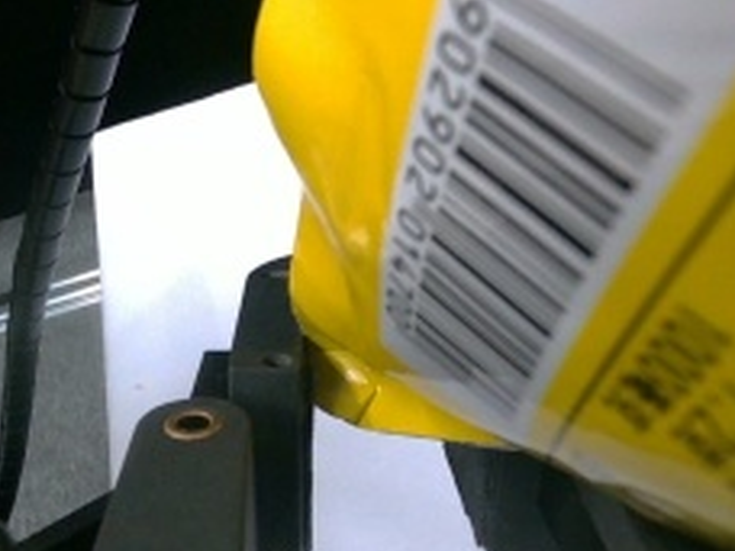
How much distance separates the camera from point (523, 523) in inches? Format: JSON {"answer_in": 3.4}
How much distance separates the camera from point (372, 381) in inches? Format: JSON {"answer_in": 3.5}
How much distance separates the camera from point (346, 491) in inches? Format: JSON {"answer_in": 8.4}
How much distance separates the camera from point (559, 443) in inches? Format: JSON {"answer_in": 2.9}
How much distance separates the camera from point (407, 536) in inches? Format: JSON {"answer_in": 7.9}
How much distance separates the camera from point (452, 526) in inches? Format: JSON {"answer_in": 7.9}
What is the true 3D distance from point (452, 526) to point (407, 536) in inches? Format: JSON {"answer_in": 0.5}
